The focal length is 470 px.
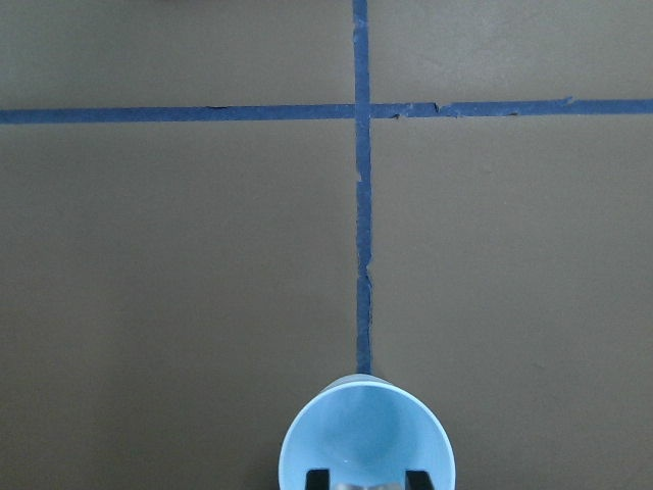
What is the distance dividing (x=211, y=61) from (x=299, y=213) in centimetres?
11.9

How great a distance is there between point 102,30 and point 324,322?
0.248m

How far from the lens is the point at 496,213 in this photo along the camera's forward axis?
0.300 meters

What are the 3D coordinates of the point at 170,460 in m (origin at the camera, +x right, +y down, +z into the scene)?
(-0.096, 0.134, 0.290)

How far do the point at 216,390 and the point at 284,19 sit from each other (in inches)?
9.70

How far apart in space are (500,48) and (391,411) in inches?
9.58

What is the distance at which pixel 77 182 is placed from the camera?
310mm

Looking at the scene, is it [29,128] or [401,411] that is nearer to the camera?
[401,411]

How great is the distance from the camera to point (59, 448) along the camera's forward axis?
0.292 metres

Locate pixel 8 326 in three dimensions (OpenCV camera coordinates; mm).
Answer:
(-204, 53, 301)

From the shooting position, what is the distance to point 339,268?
299mm

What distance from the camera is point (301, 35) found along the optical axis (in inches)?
12.45

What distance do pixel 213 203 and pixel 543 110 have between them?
0.222 metres

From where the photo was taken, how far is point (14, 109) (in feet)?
1.037

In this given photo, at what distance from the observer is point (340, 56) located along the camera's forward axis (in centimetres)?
31.4

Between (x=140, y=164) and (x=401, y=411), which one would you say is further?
(x=140, y=164)

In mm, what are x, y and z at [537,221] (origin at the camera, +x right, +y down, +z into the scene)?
(133, -14, 299)

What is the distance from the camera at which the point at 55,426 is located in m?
0.294

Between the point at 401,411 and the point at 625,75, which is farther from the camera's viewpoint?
the point at 625,75

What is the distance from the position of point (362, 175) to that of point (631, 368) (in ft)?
0.668

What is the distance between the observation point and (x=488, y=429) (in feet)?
0.940
